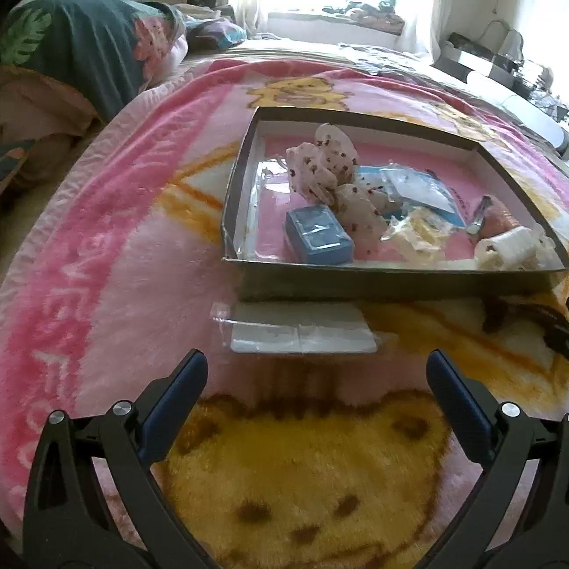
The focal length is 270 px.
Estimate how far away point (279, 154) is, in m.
0.257
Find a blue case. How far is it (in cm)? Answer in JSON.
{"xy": [318, 237], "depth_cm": 15.4}
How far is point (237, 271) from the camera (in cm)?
13.0
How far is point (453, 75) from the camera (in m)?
1.752
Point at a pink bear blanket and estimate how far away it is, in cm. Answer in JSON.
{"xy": [97, 272], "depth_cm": 15.5}
